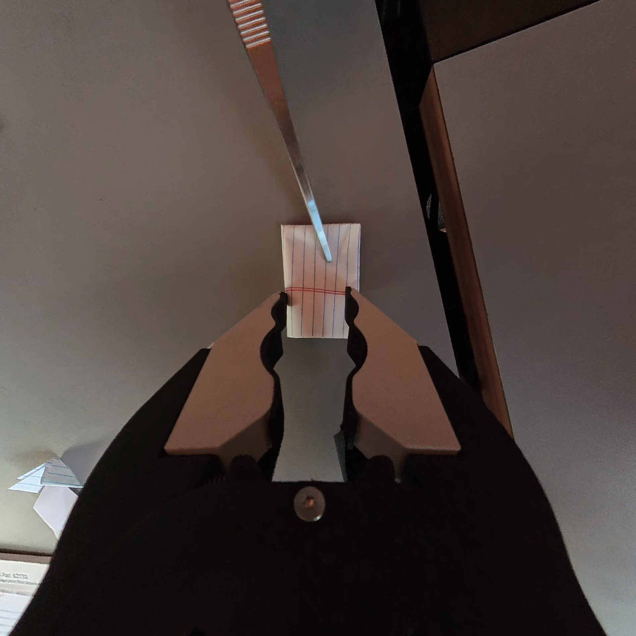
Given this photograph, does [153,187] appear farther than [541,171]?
Yes

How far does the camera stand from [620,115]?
0.13m

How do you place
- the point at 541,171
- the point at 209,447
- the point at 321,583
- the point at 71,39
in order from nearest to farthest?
the point at 321,583, the point at 209,447, the point at 541,171, the point at 71,39

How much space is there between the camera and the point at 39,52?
0.562 ft

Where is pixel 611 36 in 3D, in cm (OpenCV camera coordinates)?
(13.8, -13.2, 12.5)

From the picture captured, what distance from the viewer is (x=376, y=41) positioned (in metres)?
0.14

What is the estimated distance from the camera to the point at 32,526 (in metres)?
0.21

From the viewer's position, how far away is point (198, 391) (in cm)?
7.8

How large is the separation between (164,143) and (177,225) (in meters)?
0.05

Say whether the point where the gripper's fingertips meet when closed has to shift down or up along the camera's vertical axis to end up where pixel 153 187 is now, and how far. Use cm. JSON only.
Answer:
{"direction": "up", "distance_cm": 6.8}

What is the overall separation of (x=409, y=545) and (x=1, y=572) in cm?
35.0

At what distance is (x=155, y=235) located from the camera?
0.562 ft

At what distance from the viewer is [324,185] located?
0.501 ft

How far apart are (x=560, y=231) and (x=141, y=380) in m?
0.26

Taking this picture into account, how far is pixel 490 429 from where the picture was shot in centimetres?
6.7

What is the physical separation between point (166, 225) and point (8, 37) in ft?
0.53

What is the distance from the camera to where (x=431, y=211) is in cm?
14.7

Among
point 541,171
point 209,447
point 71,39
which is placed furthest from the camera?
point 71,39

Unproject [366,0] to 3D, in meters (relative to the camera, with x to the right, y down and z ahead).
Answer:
(0.025, -0.167, 0.140)

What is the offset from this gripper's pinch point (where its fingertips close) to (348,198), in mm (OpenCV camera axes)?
(18, -53, -1)

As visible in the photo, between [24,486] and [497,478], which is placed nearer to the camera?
[497,478]

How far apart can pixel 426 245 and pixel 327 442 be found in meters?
0.13

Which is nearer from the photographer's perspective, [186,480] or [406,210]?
[186,480]

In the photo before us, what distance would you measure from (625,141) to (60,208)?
32.5 cm

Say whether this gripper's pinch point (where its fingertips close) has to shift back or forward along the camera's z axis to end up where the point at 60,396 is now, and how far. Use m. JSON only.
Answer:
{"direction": "forward", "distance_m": 0.041}

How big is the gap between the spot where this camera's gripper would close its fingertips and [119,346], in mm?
143

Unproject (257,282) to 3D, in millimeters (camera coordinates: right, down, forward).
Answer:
(-37, -22, 164)
